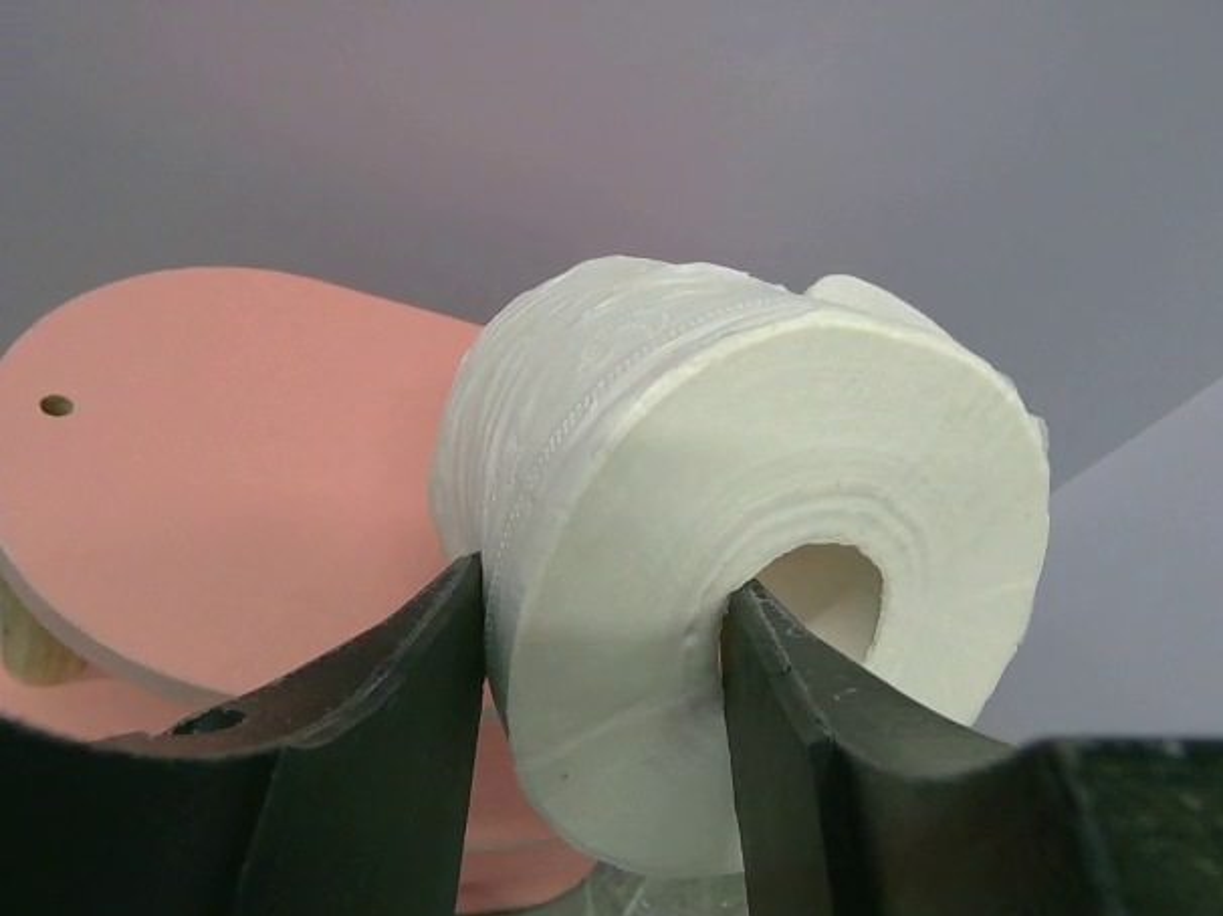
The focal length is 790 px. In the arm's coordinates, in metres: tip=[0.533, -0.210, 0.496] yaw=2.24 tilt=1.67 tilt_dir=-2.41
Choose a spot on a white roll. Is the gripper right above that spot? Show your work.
White roll: pixel (666, 432)
Spot straight below the gripper: (611, 583)
Gap right in the image ≈ -0.014 m (as if seen from straight overhead; perspective puts the point's pixel right of the landing spot)
Gap up in the image ≈ -0.006 m (as if seen from straight overhead; perspective puts the point's pixel above the landing spot)
Image right, in the arm's axes = (cos(yaw), sin(yaw)) = (cos(2.24), sin(2.24)) = (-0.620, 0.784)
Image up, in the arm's axes = (-sin(yaw), cos(yaw)) = (-0.784, -0.620)
Move = gap right * image right + gap up * image up = -0.014 * (-0.620, 0.784) + (-0.006) * (-0.784, -0.620) = (0.013, -0.007) m
Goal = tip + move = (0.533, -0.210) + (0.013, -0.007) = (0.546, -0.217) m
Distance to move = sqrt(0.013^2 + (-0.007)^2) = 0.015 m
Lined up (within 0.02 m)? 0.015 < 0.02, so yes
